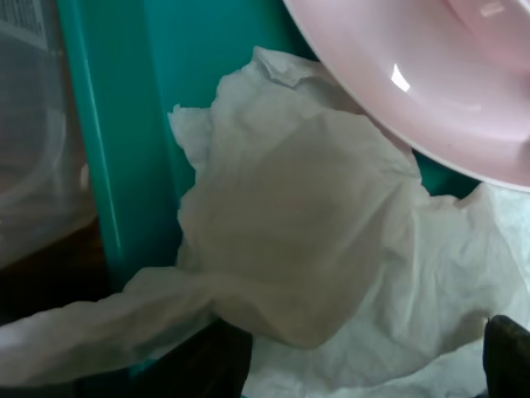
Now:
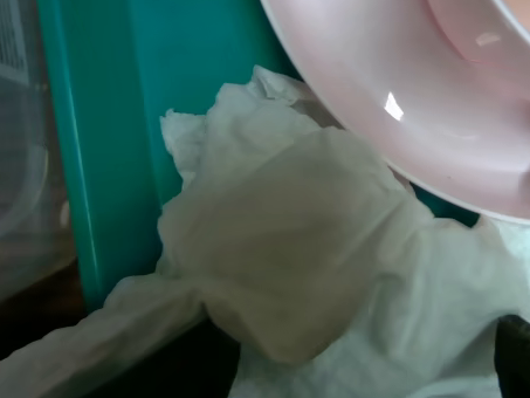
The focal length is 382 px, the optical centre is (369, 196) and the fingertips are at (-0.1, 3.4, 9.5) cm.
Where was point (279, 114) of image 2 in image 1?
[279, 99]
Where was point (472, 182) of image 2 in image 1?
[473, 150]
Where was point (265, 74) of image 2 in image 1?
[266, 55]
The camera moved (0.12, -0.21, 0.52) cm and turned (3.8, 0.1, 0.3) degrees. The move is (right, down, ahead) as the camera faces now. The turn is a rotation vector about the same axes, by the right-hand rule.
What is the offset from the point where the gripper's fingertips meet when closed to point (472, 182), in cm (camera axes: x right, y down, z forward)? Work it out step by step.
Match in image 1: (473, 150)
Lens distortion: small
Corrected for the turn = (473, 150) rotated by (-3.8, -0.1, -0.3) degrees = (472, 175)
Disparity in y = 175 - 182 = -7 px, too small to triangulate
Estimated depth ≈ 11.2 cm
Right of the camera = (x - centre x) * depth / focal length = (472 - 369) * 11.2 / 382 = 3.0 cm
Down from the camera = (y - centre y) * depth / focal length = (182 - 196) * 11.2 / 382 = -0.4 cm
From the fingertips = (right, down, depth) - fingertips = (3.0, -0.4, 11.2) - (-0.1, 3.4, 9.5) = (3.1, -3.8, 1.7) cm
Would the fingertips close on that exact spot? no
